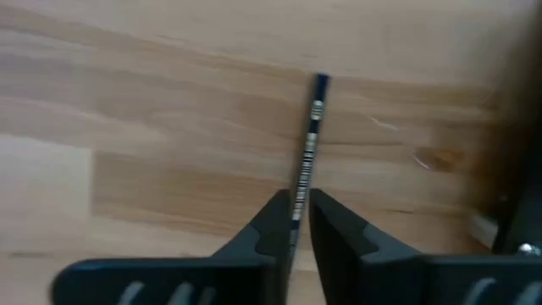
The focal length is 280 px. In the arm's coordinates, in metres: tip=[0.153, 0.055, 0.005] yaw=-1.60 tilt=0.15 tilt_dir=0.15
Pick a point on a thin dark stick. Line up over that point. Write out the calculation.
Thin dark stick: pixel (306, 145)
Where the gripper would land: (299, 182)
Offset right in the picture ≈ 0.002 m
Offset up in the picture ≈ 0.018 m
Picture right, in the arm's axes = (cos(yaw), sin(yaw)) = (cos(-1.60), sin(-1.60)) = (-0.029, -1.000)
Picture up, in the arm's axes = (-sin(yaw), cos(yaw)) = (1.000, -0.029)
Move = offset right × picture right + offset up × picture up = 0.002 × (-0.029, -1.000) + 0.018 × (1.000, -0.029) = (0.018, -0.003) m
New position = tip + move = (0.153, 0.055) + (0.018, -0.003) = (0.171, 0.052) m
Length of the move = √(0.018² + (-0.003)²) = 0.018 m
Lined up already (within 0.02 m)? 0.018 < 0.02, so yes
